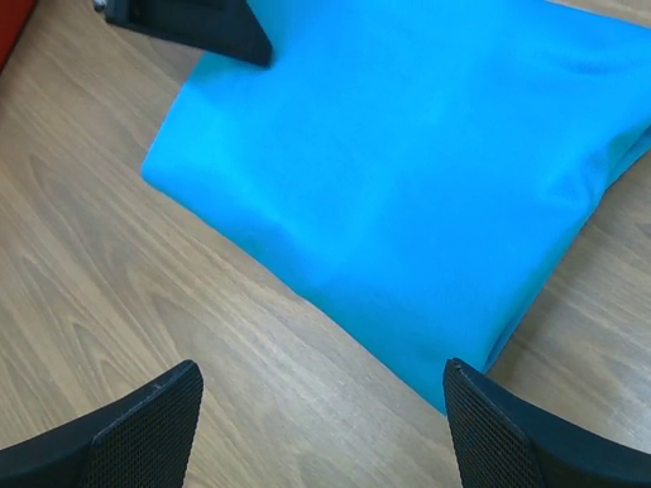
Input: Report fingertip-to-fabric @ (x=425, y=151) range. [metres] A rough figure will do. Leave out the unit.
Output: 0.14
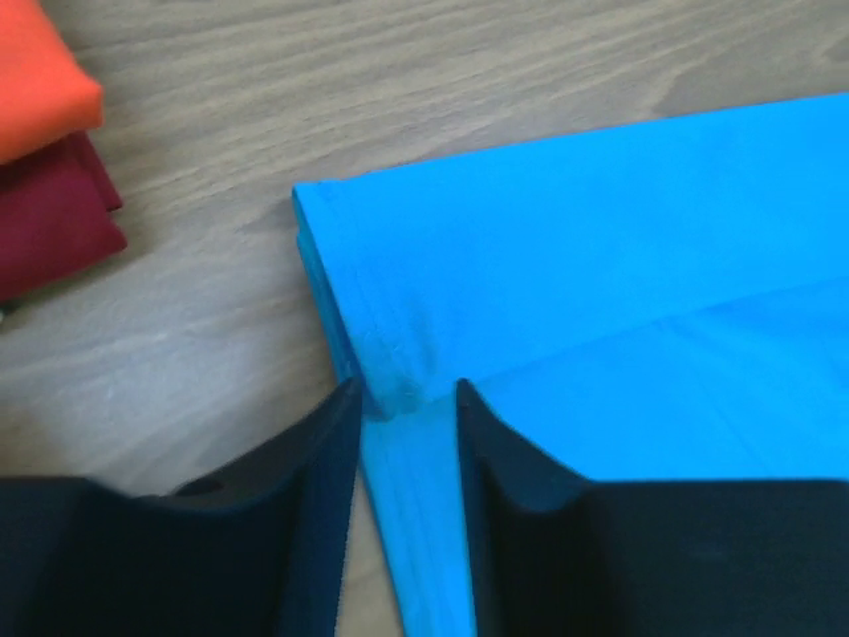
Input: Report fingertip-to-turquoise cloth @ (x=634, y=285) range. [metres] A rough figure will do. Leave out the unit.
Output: 0.13
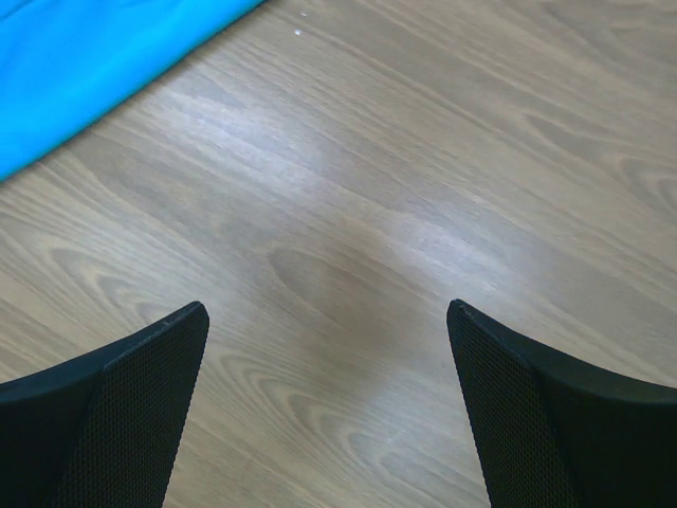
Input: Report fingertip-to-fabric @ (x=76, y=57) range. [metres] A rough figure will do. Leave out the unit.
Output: 0.23
